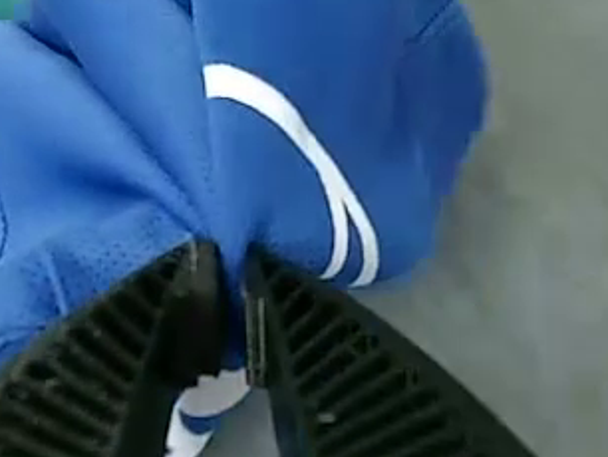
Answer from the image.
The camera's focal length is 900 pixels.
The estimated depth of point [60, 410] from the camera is 9.7 cm.
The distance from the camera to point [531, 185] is 33.2 cm.
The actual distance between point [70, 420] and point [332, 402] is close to 2.7 cm.
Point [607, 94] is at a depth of 33.4 cm.
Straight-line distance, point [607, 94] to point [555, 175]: 3.6 cm.
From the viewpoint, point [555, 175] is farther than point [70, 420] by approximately 23.7 cm.
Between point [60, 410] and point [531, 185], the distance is 26.1 cm.
